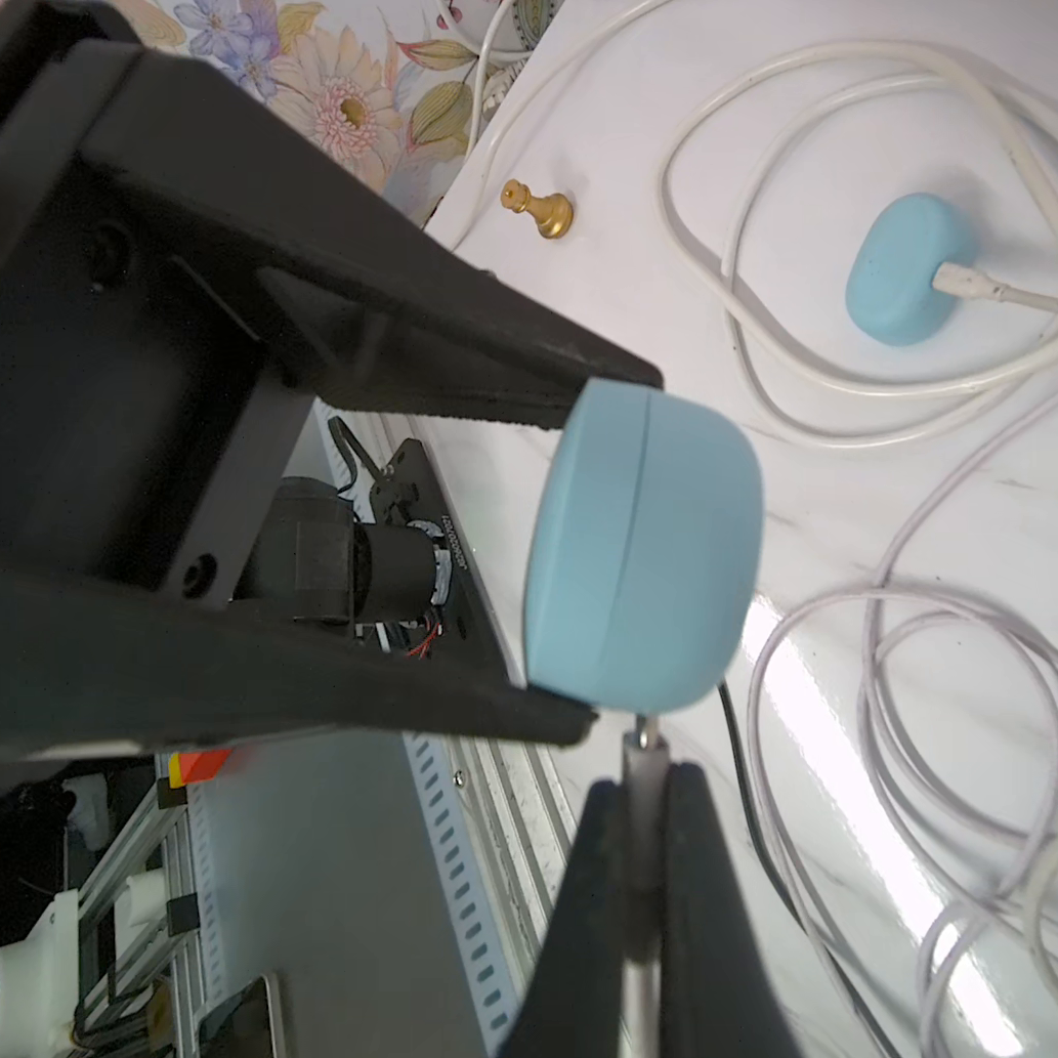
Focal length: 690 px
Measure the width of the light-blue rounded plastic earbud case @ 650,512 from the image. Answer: The light-blue rounded plastic earbud case @ 650,512: about 2.5 cm.
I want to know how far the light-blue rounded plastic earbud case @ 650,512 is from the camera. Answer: The depth is 7.4 cm.
